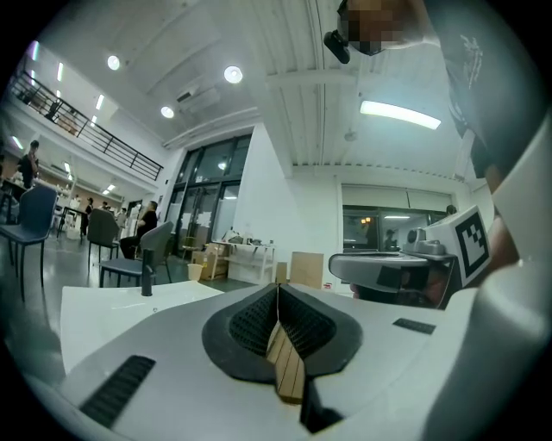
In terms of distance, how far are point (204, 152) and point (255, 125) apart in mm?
2403

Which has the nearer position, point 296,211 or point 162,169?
point 296,211

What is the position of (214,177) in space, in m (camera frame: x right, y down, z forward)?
(-1.956, -1.270, 3.857)

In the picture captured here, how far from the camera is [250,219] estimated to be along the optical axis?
114.09 inches

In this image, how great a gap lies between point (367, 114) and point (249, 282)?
3488 mm

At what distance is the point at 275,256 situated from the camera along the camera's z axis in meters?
2.528

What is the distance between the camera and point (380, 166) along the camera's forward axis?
237.9 cm

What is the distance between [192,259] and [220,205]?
1.858m

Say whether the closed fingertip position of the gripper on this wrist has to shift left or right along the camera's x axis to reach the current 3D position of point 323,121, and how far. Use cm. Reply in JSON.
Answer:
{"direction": "right", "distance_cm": 70.5}

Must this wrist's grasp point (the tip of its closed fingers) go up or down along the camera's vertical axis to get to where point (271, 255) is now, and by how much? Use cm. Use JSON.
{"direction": "down", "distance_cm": 66.1}

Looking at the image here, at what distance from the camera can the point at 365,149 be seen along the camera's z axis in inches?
79.85

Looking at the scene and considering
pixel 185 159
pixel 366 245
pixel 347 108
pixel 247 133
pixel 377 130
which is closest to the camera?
pixel 347 108

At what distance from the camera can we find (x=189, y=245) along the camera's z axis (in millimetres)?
3504

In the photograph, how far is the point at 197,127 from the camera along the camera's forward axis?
12.814 ft

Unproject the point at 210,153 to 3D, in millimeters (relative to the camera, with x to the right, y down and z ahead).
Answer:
(-2500, -2478, 4456)

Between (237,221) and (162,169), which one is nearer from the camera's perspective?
(237,221)

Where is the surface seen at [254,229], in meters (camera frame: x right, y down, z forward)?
(-0.446, 0.270, 2.808)

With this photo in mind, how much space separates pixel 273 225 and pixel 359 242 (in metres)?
1.846

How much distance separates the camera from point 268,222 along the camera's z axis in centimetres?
277.7

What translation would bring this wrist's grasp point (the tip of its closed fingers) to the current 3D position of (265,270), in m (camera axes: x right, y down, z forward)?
(-0.195, 0.939, 2.212)

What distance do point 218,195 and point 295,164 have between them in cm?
237.7

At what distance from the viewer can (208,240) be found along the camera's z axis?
132.10 inches

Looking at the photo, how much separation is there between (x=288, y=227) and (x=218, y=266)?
159.4 cm

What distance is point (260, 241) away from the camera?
2.330 metres

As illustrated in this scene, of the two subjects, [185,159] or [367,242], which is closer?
[367,242]

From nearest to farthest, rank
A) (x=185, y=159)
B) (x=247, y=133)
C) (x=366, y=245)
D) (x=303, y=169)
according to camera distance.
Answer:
1. (x=366, y=245)
2. (x=303, y=169)
3. (x=247, y=133)
4. (x=185, y=159)

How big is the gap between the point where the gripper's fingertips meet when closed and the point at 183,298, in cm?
55.0
